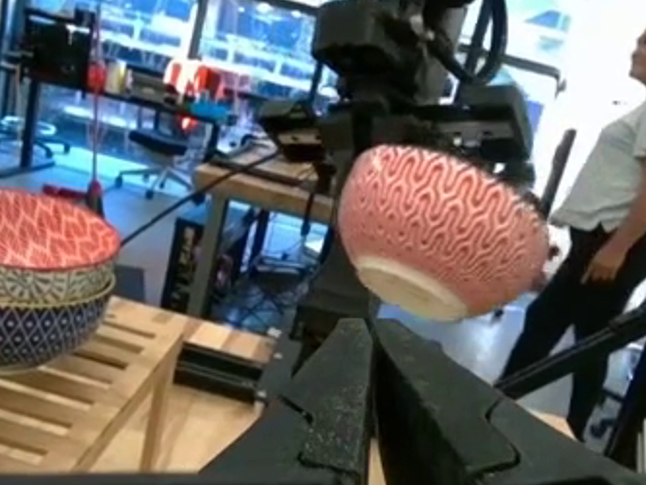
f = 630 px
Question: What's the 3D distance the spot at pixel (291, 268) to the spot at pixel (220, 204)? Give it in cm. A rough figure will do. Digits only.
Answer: 120

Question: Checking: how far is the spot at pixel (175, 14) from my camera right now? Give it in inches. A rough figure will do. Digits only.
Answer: 177

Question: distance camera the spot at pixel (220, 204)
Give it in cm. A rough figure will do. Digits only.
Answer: 203

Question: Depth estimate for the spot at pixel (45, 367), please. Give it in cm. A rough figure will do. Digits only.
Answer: 40

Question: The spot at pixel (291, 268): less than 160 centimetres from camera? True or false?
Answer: False.

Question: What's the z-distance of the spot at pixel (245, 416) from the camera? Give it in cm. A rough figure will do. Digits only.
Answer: 75

